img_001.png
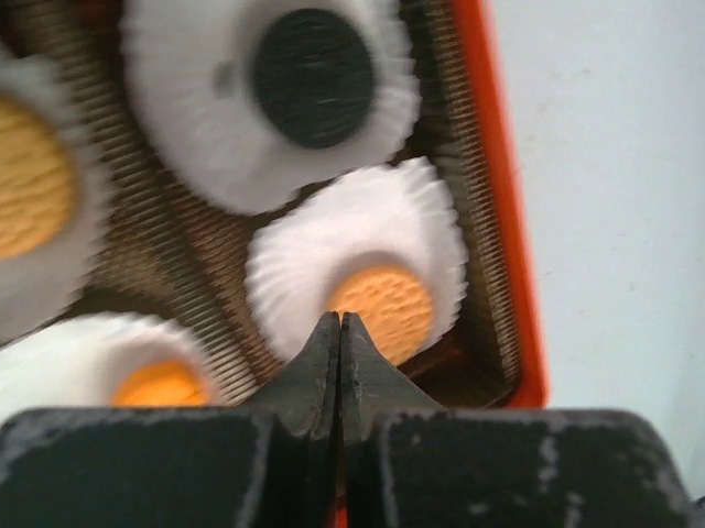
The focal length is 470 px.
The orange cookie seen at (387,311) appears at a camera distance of 0.203 m.
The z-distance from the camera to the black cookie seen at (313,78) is 0.166 m.
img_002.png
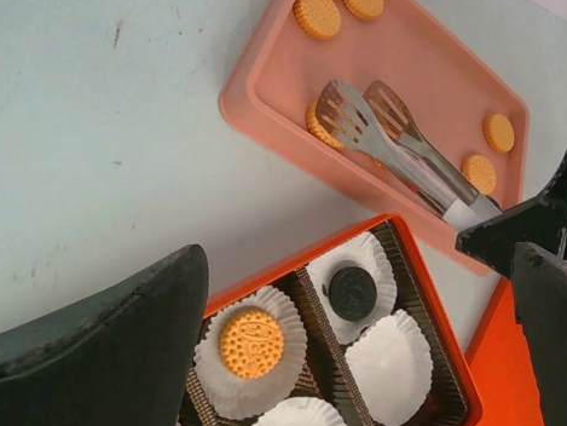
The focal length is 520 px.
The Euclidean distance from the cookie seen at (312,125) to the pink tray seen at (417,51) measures 0.191 m.
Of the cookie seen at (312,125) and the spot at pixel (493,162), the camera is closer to the cookie seen at (312,125).
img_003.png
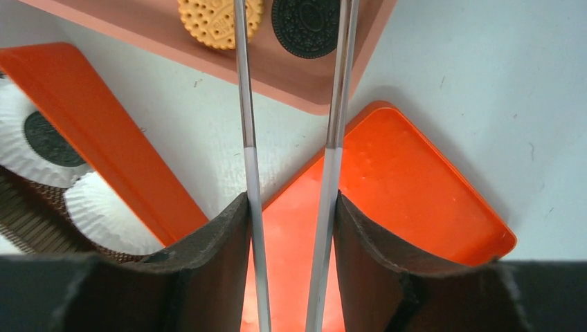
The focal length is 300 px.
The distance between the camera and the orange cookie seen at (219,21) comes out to 0.170 m.
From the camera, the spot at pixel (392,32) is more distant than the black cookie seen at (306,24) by 0.031 m.
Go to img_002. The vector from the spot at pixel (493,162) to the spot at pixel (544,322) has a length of 0.509 m.
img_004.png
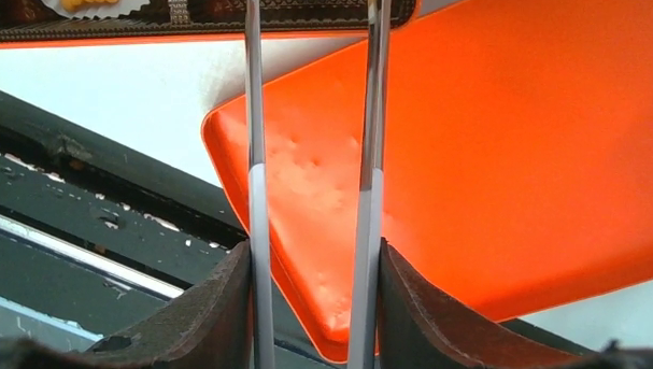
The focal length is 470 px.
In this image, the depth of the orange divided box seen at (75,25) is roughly 0.224 m.
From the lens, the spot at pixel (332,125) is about 0.274 m away.
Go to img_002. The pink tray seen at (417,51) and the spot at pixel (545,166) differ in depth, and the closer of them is the pink tray seen at (417,51).
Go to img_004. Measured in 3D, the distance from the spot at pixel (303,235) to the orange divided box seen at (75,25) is 0.173 m.
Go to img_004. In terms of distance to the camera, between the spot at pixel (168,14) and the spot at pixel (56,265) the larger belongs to the spot at pixel (56,265).
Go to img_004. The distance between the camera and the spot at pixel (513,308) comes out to 0.317 m.
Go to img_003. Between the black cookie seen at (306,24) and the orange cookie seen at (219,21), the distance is 0.050 m.
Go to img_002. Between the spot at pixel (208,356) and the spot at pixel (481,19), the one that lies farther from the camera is the spot at pixel (481,19).
